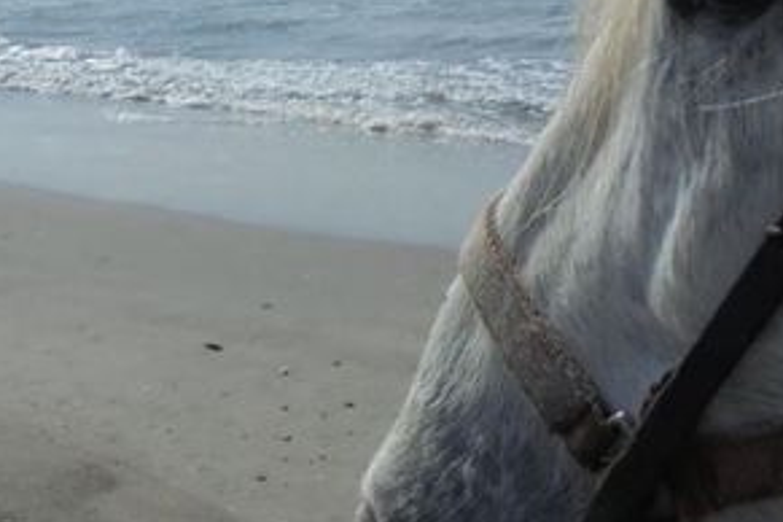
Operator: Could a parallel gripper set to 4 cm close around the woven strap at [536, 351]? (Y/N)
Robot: Y
